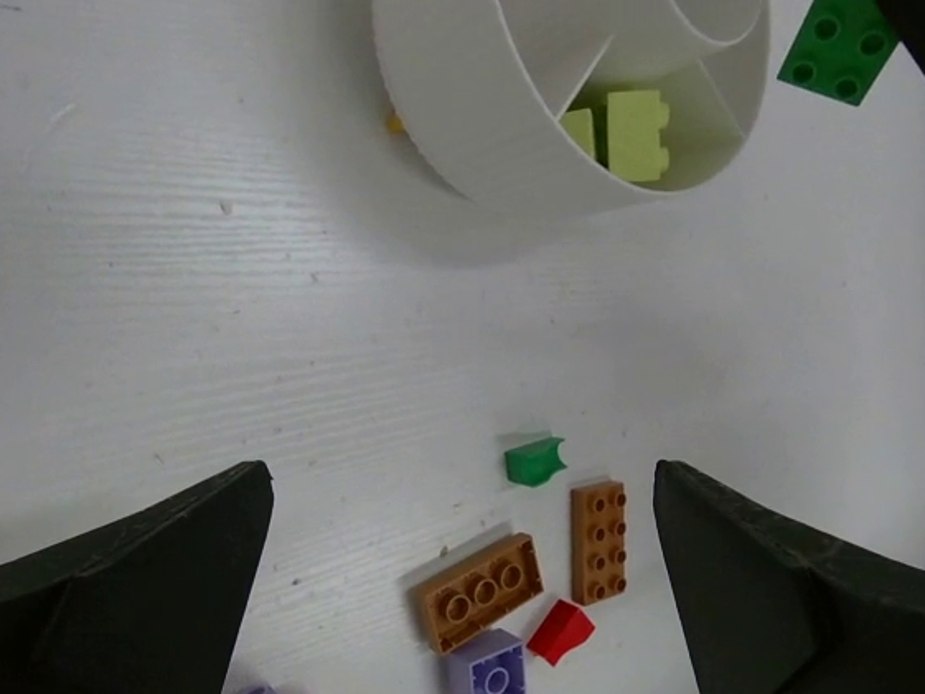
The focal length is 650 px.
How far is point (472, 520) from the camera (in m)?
0.309
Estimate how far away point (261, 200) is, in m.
0.241
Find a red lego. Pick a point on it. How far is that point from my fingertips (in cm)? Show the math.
Where the fingertips would meet: pixel (457, 475), depth ≈ 14.9 cm
Red lego: pixel (568, 627), depth ≈ 33.2 cm
Forward = object depth - fingertip depth = 33.2 - 14.9 = 18.3 cm
Right of the fingertips ≈ 5.0 cm
Down from the fingertips ≈ 9.8 cm
Straight-line distance = sqrt(forward^2 + right^2 + down^2) = sqrt(18.3^2 + 5.0^2 + 9.8^2) = 21.4 cm
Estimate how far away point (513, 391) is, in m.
0.318
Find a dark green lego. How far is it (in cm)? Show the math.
Position in the image: (846, 42)
Opposite edges: (802, 28), (882, 67)
Apparent size = sqrt((882 - 802)^2 + (67 - 28)^2) = 89 px
True size ≈ 3.0 cm
Distance = focal length * true size / apparent size = 650 * 3.0 / 89 = 21.9 cm
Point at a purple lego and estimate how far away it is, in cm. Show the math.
Position in the image: (487, 671)
Opposite edges: (450, 683), (524, 673)
Apparent size = sqrt((524 - 450)^2 + (683 - 673)^2) = 75 px
True size ≈ 3.6 cm
Distance = focal length * true size / apparent size = 650 * 3.6 / 75 = 31.2 cm
